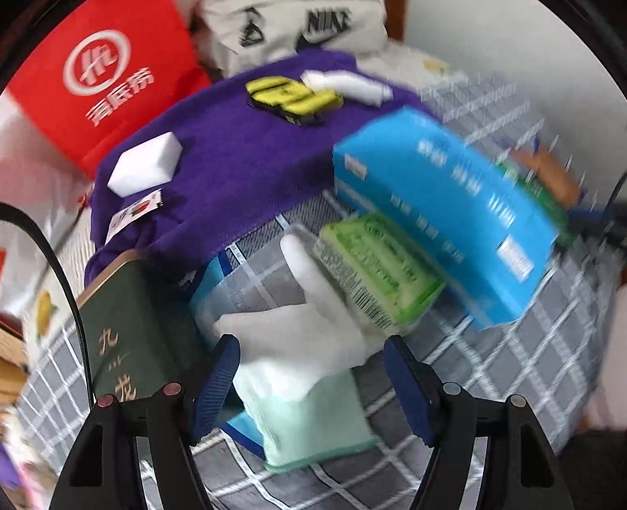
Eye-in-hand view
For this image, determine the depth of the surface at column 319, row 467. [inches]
Roughly 4.6 in from the viewpoint.
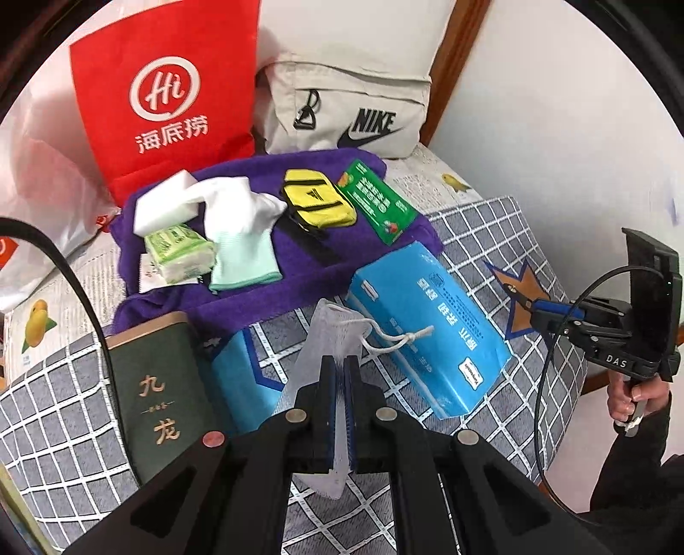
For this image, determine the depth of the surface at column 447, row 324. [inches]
Roughly 8.2 in from the viewpoint.
